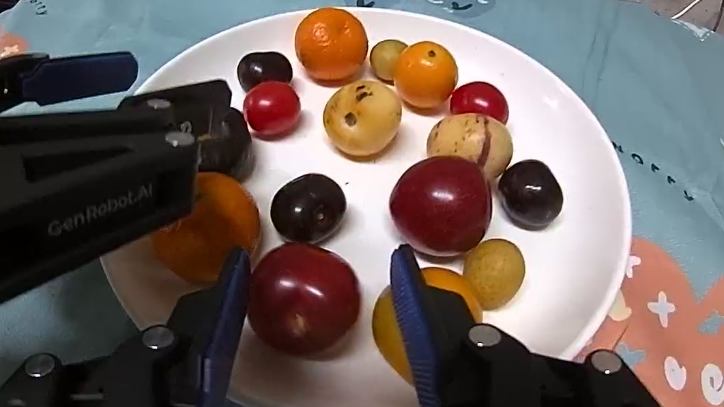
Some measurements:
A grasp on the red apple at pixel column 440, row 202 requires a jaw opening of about 4.1 centimetres.
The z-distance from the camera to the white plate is 12.7 centimetres.
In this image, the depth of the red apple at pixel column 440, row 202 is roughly 15.4 centimetres.
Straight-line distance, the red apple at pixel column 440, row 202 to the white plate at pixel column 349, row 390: 7.7 centimetres.
